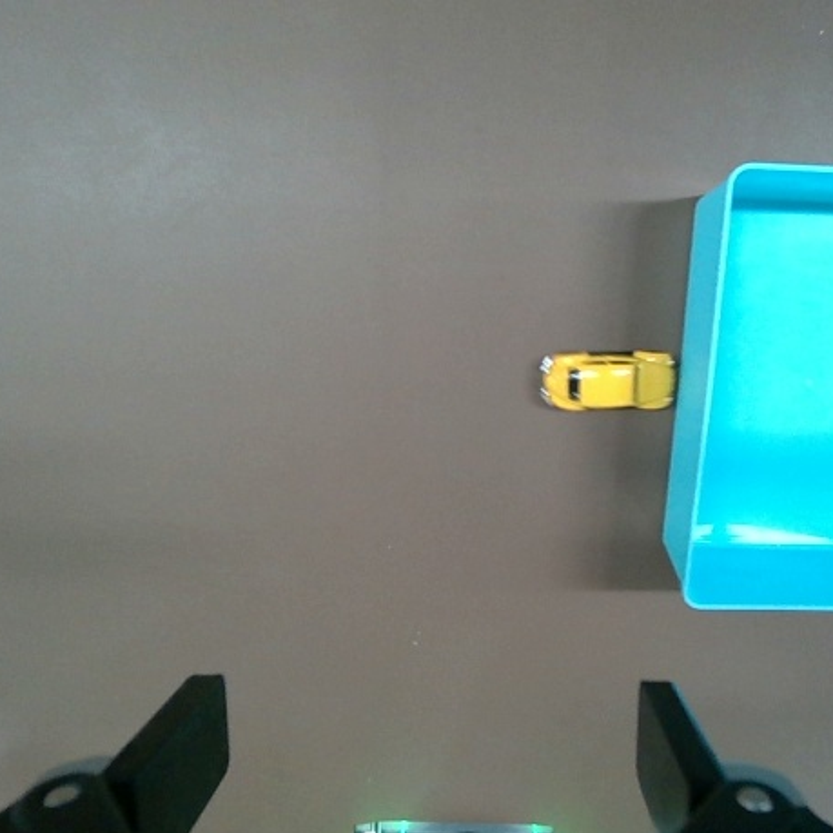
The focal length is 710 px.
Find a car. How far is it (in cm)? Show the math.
Position in the image: (579, 380)
Edges: (543, 382), (675, 379)
Apparent span = √((675 − 543)² + (382 − 379)²) = 132 px
Physical span ≈ 11.1 cm
Distance from the camera = focal length × physical span / apparent span = 710 × 11.1 / 132 = 59.7 cm
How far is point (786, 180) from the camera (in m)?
0.498
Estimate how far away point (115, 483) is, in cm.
61.4
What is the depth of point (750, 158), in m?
0.558
